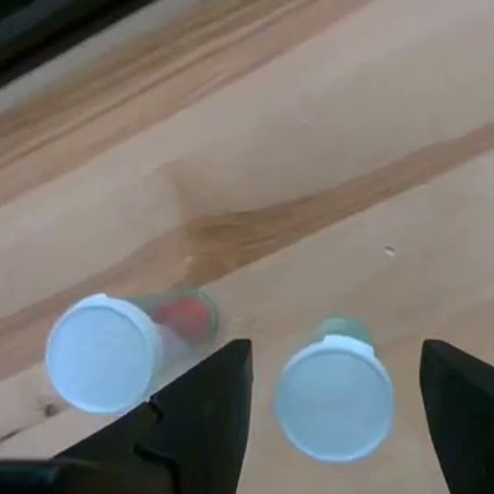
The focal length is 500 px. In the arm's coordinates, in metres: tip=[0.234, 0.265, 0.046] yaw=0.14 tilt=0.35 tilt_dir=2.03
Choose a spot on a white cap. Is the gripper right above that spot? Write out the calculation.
White cap: pixel (105, 337)
Where the gripper would land: (346, 364)
Offset right in the image ≈ -0.053 m
Offset up in the image ≈ 0.006 m
Image right, in the arm's axes = (cos(yaw), sin(yaw)) = (cos(0.14), sin(0.14)) = (0.990, 0.140)
Image up, in the arm's axes = (-sin(yaw), cos(yaw)) = (-0.140, 0.990)
Move = offset right × image right + offset up × image up = -0.053 × (0.990, 0.140) + 0.006 × (-0.140, 0.990) = (-0.053, -0.001) m
Goal = tip + move = (0.234, 0.265) + (-0.053, -0.001) = (0.181, 0.264) m
Length of the move = √((-0.053)² + (-0.001)²) = 0.053 m
Lined up (within 0.02 m)? 0.053 ≥ 0.02, so no
